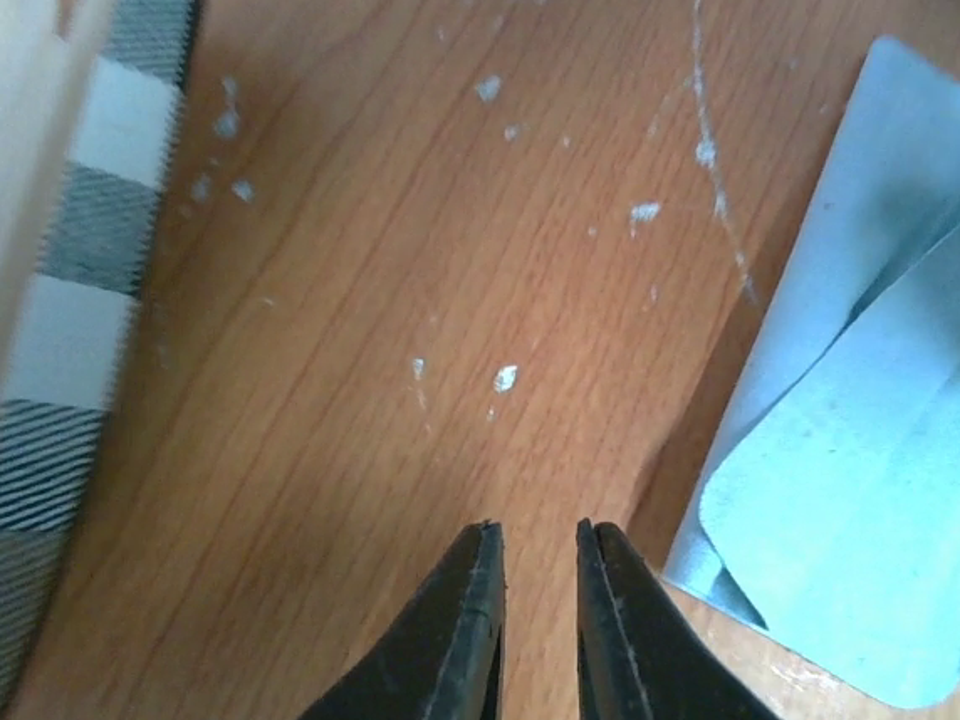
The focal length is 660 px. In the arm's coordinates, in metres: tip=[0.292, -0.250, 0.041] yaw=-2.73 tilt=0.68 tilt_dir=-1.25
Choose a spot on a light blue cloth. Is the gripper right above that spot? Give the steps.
Light blue cloth: at (848, 522)
Where the gripper would land: (528, 545)
Gap right in the picture ≈ 0.065 m
Gap up in the picture ≈ 0.004 m
Picture right, in the arm's axes = (cos(yaw), sin(yaw)) = (cos(-2.73), sin(-2.73)) = (-0.916, -0.400)
Picture up, in the arm's axes = (-sin(yaw), cos(yaw)) = (0.400, -0.916)
Move = gap right * picture right + gap up * picture up = 0.065 * (-0.916, -0.400) + 0.004 * (0.400, -0.916) = (-0.058, -0.030) m
Target = tip + move = (0.292, -0.250) + (-0.058, -0.030) = (0.234, -0.280) m
Distance to move = sqrt((-0.058)^2 + (-0.030)^2) = 0.065 m
Lined up (within 0.02 m)? 0.065 >= 0.02, so no
